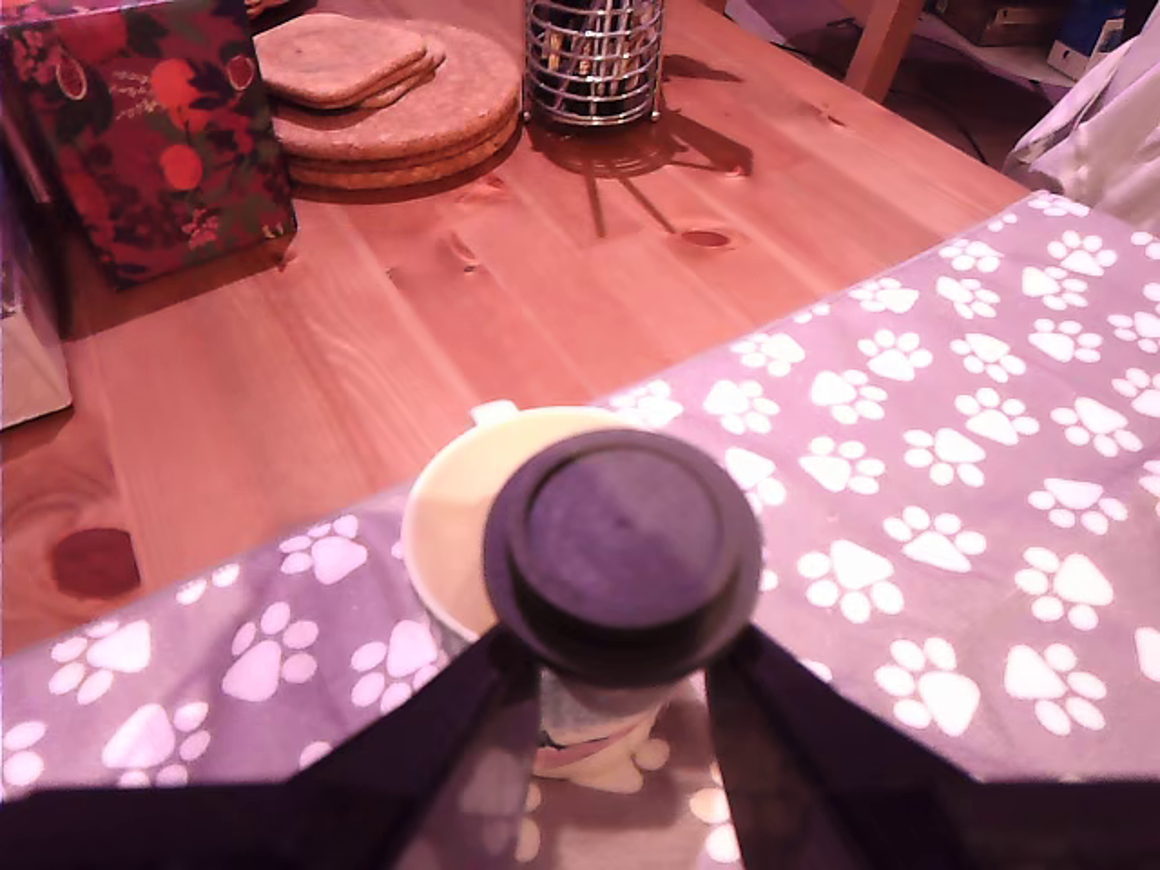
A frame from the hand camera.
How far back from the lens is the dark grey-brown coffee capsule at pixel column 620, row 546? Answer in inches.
The dark grey-brown coffee capsule at pixel column 620, row 546 sits about 3.9 inches away.
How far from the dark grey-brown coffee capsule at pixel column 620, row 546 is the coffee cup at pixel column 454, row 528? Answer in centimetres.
It's about 13.4 centimetres.
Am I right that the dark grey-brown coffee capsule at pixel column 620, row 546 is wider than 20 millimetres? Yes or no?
Yes.
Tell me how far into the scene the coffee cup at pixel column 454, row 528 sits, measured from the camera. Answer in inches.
The camera is 8.9 inches from the coffee cup at pixel column 454, row 528.
